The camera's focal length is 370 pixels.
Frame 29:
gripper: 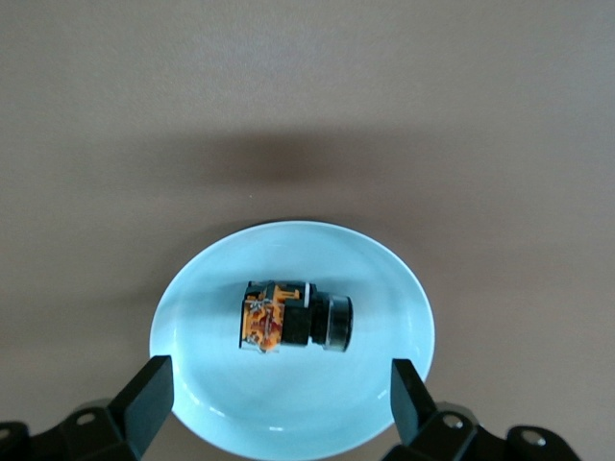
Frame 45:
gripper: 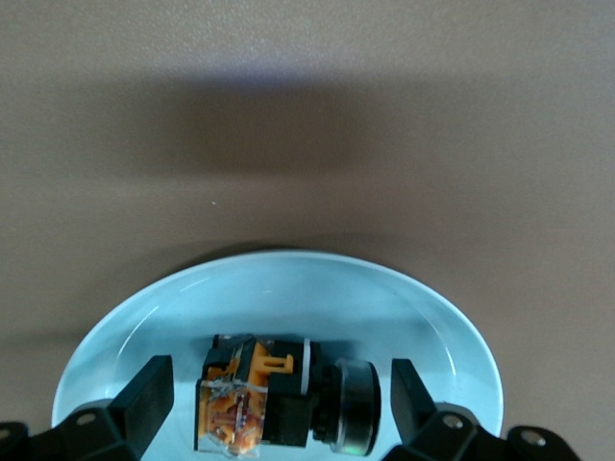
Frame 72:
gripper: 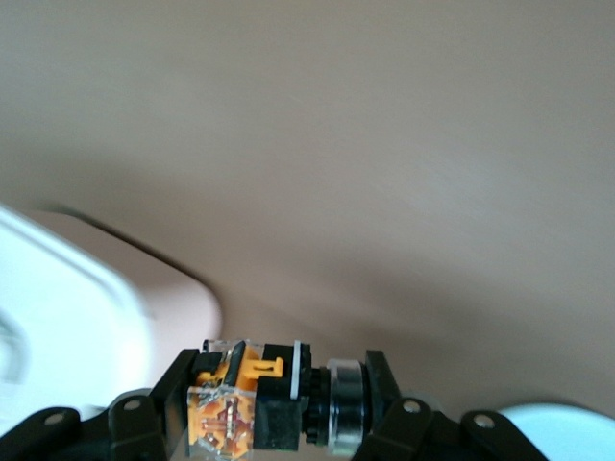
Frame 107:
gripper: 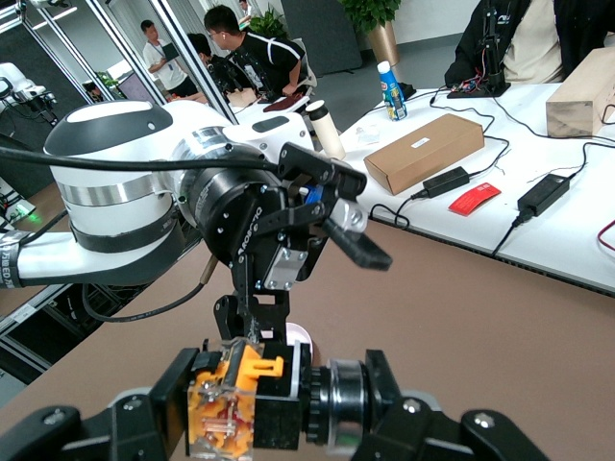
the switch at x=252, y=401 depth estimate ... 125 millimetres
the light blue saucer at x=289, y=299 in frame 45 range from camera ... 149 millimetres
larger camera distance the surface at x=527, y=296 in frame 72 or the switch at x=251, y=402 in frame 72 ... the surface at x=527, y=296 in frame 72
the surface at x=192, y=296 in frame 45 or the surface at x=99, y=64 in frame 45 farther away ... the surface at x=192, y=296 in frame 45
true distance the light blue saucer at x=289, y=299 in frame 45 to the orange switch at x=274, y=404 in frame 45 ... 39 millimetres
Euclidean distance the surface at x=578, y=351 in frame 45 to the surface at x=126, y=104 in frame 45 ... 217 millimetres
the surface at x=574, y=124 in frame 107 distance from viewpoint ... 894 millimetres
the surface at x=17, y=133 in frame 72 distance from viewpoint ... 514 millimetres
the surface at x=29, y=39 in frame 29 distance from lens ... 188 millimetres
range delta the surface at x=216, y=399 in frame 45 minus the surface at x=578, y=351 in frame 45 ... -42 millimetres
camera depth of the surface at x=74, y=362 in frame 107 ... 1098 millimetres
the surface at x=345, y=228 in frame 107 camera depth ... 229 millimetres
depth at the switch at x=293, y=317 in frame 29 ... 218 millimetres
